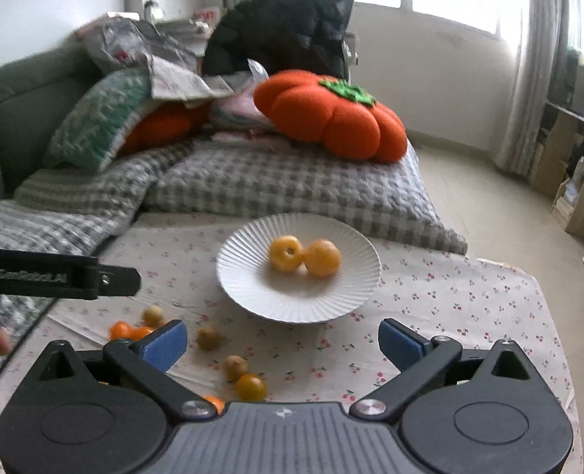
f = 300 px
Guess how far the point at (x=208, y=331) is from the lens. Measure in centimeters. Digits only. 31.5
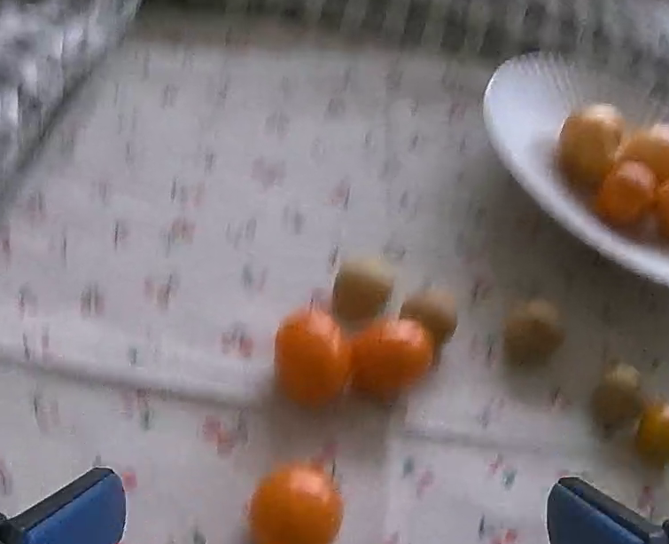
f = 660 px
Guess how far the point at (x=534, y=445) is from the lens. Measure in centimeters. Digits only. 28.1
